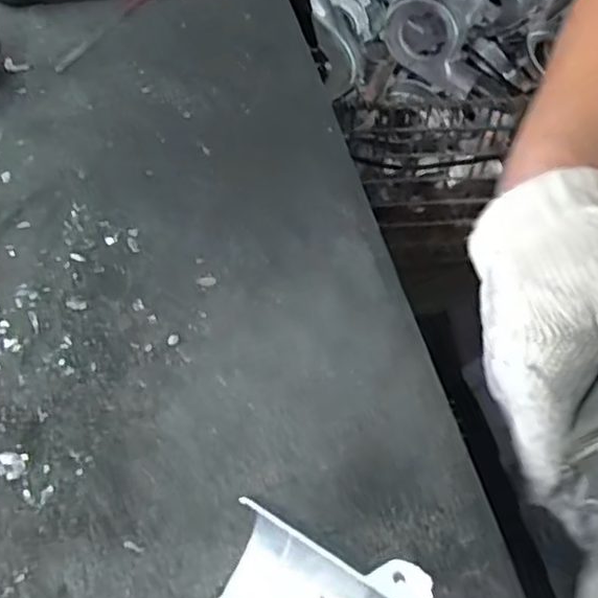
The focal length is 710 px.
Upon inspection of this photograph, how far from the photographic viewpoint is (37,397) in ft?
1.19

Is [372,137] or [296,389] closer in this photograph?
[296,389]

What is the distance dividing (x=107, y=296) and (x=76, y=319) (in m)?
0.02

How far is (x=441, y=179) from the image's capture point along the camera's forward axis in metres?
1.04

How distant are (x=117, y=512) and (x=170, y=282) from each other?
0.13 meters

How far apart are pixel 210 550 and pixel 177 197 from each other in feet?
0.70

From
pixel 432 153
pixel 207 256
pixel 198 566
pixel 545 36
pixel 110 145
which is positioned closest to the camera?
pixel 198 566

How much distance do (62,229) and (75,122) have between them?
0.09 meters

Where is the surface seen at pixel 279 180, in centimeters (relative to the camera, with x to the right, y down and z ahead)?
(-1.2, -7.7, 45.1)

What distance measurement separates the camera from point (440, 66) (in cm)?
116.8

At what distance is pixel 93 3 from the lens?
53.8 centimetres

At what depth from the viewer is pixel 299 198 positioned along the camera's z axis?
44.4 cm

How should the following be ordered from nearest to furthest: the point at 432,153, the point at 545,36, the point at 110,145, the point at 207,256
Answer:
the point at 207,256 < the point at 110,145 < the point at 432,153 < the point at 545,36

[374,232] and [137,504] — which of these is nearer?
[137,504]

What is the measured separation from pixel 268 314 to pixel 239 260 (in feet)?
0.13

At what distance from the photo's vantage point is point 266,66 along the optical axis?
515 mm

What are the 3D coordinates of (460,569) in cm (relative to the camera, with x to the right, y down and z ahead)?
(7.2, 12.0, 32.8)

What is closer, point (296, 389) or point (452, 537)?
point (452, 537)

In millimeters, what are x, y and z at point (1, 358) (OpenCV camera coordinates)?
(-156, 30, 374)

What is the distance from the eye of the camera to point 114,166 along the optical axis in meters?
0.45

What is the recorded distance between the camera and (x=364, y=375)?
0.38m

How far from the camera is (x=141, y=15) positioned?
0.54m

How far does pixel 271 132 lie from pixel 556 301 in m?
0.27
